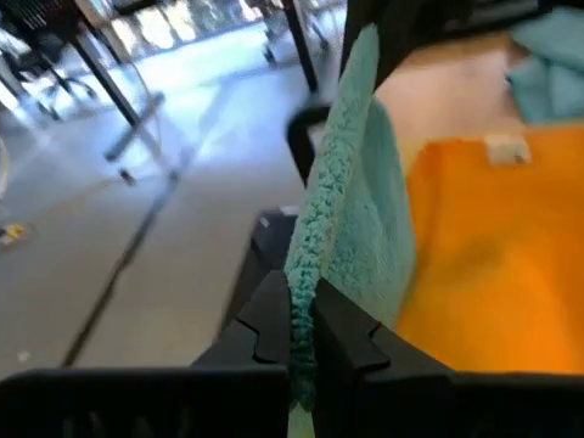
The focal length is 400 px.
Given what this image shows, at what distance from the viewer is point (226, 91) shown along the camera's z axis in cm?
274.6

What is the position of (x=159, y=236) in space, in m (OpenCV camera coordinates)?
(-0.649, 0.087, 1.886)

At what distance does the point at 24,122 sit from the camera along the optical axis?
3849 millimetres

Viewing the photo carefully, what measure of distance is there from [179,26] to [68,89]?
1.317 m

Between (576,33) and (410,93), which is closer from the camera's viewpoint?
(576,33)

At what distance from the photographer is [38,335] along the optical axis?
1.679 meters

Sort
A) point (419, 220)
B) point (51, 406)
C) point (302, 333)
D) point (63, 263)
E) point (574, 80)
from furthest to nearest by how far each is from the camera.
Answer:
point (63, 263) > point (574, 80) > point (419, 220) > point (302, 333) > point (51, 406)

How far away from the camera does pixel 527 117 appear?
13.91 inches

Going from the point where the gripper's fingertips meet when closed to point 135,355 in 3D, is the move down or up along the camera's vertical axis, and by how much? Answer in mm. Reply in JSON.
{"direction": "down", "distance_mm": 495}

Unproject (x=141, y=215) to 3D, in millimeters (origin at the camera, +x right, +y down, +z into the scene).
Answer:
(-808, -16, 2059)

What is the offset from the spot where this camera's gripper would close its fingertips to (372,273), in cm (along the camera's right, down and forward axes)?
(2.9, 0.1, 4.7)

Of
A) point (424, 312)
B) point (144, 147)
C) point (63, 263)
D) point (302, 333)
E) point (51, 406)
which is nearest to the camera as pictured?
point (51, 406)

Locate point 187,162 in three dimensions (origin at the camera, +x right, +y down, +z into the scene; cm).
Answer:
(-61.3, -33.1, 227.3)

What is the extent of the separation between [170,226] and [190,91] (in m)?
1.464

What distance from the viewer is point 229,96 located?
2.687 metres

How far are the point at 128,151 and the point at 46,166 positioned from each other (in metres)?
0.844

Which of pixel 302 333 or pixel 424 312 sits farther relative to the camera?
pixel 424 312

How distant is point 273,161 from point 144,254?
2.578 feet

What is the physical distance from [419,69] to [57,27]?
2.120 meters

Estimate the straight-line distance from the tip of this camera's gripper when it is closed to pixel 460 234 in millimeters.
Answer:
174

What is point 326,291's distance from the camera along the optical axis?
0.089m

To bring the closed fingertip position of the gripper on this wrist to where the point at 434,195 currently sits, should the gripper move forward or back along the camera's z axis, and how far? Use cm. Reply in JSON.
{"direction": "forward", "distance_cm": 15.7}

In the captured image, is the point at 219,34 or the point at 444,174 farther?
the point at 219,34

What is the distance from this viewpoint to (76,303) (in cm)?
174.0

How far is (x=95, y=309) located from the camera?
1.673m

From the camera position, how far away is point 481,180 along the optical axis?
0.257 meters

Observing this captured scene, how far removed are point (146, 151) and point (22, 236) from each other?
3.076ft
